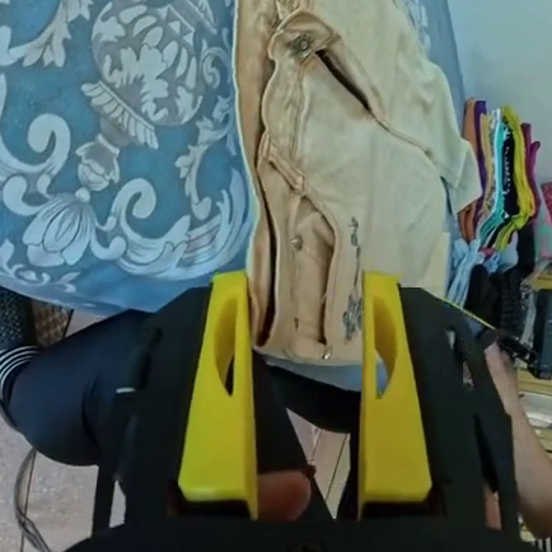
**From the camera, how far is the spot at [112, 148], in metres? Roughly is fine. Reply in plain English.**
Along the camera's viewing axis, the spot at [112, 148] is 0.18 metres out.

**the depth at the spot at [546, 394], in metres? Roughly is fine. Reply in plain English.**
The camera sees the spot at [546, 394] at a depth of 1.77 metres.

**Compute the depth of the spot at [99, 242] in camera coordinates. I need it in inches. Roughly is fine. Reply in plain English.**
From where the picture was taken, the spot at [99, 242] is about 7 inches away.

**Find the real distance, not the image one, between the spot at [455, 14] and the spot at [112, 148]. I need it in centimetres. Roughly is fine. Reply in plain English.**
The spot at [455, 14] and the spot at [112, 148] are 131 centimetres apart.

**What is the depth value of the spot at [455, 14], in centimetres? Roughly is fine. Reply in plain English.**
The camera sees the spot at [455, 14] at a depth of 93 centimetres.

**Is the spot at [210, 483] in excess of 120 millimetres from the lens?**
No

